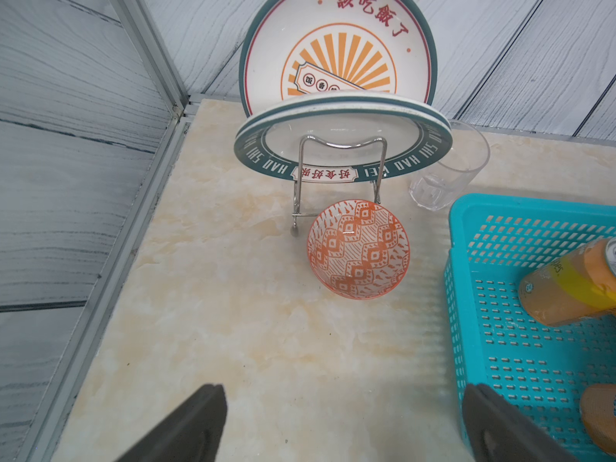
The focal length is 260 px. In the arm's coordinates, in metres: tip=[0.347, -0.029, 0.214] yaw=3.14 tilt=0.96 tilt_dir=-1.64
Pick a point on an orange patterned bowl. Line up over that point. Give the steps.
Orange patterned bowl: at (357, 239)
Going straight down, the gripper lands at: (320, 390)
Offset right in the picture ≈ 0.044 m
Offset up in the picture ≈ 0.161 m
Picture right, in the arm's axes = (cos(yaw), sin(yaw)) = (cos(3.14), sin(3.14)) = (-1.000, 0.002)
Picture up, in the arm's axes = (-sin(yaw), cos(yaw)) = (-0.002, -1.000)
Move = offset right × picture right + offset up × picture up = 0.044 × (-1.000, 0.002) + 0.161 × (-0.002, -1.000) = (-0.044, -0.161) m
Goal = tip + move = (0.347, -0.029) + (-0.044, -0.161) = (0.303, -0.190) m
Distance to move = √((-0.044)² + (-0.161)²) = 0.167 m
Lined up before the move (within 0.02 m)? 0.167 ≥ 0.02, so no
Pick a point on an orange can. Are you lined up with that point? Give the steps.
Orange can: at (611, 275)
Going straight down, the gripper lands at: (320, 390)
Offset right in the picture ≈ 0.252 m
Offset up in the picture ≈ 0.083 m
Picture right, in the arm's axes = (cos(yaw), sin(yaw)) = (cos(3.14), sin(3.14)) = (-1.000, 0.002)
Picture up, in the arm's axes = (-sin(yaw), cos(yaw)) = (-0.002, -1.000)
Move = offset right × picture right + offset up × picture up = 0.252 × (-1.000, 0.002) + 0.083 × (-0.002, -1.000) = (-0.252, -0.082) m
Goal = tip + move = (0.347, -0.029) + (-0.252, -0.082) = (0.095, -0.111) m
Distance to move = √((-0.252)² + (-0.082)²) = 0.265 m
Lined up (within 0.02 m)? 0.265 ≥ 0.02, so no
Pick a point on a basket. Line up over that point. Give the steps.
Basket: at (539, 363)
Going straight down, the gripper lands at: (320, 390)
Offset right in the picture ≈ 0.258 m
Offset up in the picture ≈ 0.025 m
Picture right, in the arm's axes = (cos(yaw), sin(yaw)) = (cos(3.14), sin(3.14)) = (-1.000, 0.002)
Picture up, in the arm's axes = (-sin(yaw), cos(yaw)) = (-0.002, -1.000)
Move = offset right × picture right + offset up × picture up = 0.258 × (-1.000, 0.002) + 0.025 × (-0.002, -1.000) = (-0.258, -0.024) m
Goal = tip + move = (0.347, -0.029) + (-0.258, -0.024) = (0.089, -0.053) m
Distance to move = √((-0.258)² + (-0.024)²) = 0.259 m
Lined up before the move (within 0.02 m)? 0.259 ≥ 0.02, so no
